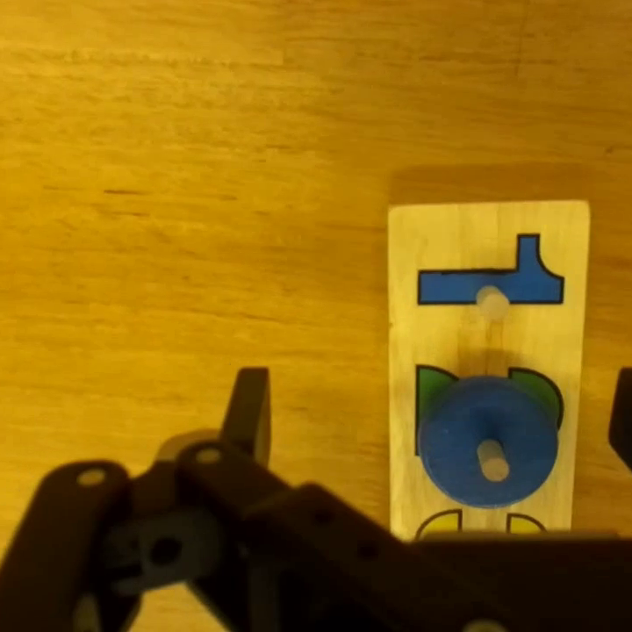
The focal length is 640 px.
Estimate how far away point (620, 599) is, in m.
0.084
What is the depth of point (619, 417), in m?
0.159
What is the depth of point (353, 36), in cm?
17.5
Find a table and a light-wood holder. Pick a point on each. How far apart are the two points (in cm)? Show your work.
Table: at (75, 264), depth ≈ 19.8 cm
Light-wood holder: at (443, 342), depth ≈ 18.6 cm
Gap across the image ≈ 11.3 cm
Depth gap = 19.8 - 18.6 = 1.2 cm
Total distance = √(gap across the image² + depth gap²) = √(11.3² + 1.2²) = 11.4 cm
